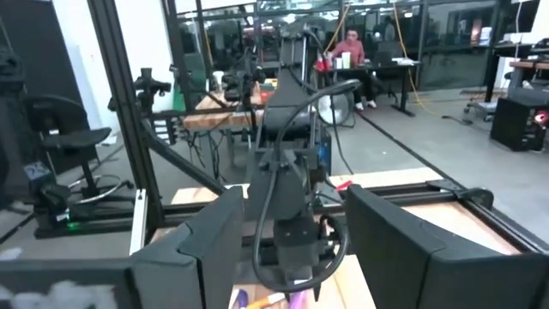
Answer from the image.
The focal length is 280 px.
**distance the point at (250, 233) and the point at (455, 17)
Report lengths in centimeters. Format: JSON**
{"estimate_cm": 538}

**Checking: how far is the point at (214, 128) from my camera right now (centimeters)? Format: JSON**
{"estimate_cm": 164}

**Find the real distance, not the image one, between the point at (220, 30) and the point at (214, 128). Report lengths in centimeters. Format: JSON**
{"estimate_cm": 297}

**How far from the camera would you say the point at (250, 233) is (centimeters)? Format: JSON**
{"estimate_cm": 59}

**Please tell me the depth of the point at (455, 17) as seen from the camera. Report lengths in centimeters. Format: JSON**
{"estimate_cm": 442}

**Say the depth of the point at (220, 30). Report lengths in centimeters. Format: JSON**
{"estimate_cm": 408}

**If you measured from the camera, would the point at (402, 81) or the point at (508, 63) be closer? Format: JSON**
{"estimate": "point at (508, 63)"}

